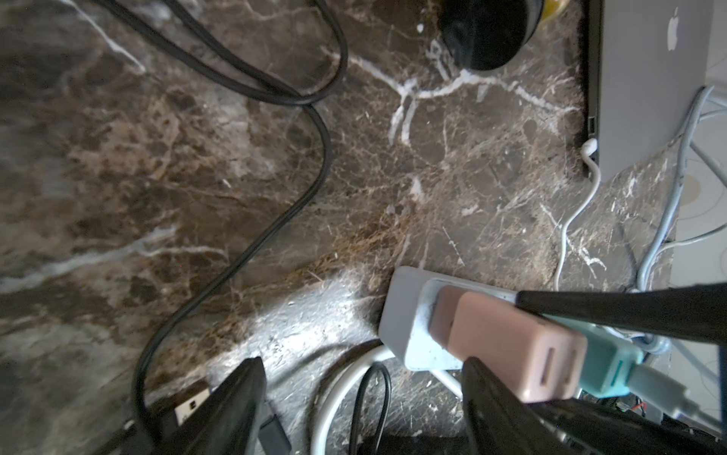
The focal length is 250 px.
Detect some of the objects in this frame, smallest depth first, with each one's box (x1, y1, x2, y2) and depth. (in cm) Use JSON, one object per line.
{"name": "pink power adapter", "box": [429, 286, 587, 403], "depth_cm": 8.6}
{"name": "white power strip", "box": [174, 389, 211, 426], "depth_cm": 10.1}
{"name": "black cable", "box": [95, 0, 348, 444], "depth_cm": 10.2}
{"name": "white cable", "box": [310, 345, 394, 455], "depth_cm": 12.2}
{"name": "white power strip", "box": [379, 266, 516, 371], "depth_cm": 12.2}
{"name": "black cup", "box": [440, 0, 544, 71], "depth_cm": 12.5}
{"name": "black cable", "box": [348, 362, 392, 455], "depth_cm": 13.9}
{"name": "white cable", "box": [429, 370, 463, 401], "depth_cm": 16.0}
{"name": "white cable", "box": [554, 138, 601, 291], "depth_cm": 21.2}

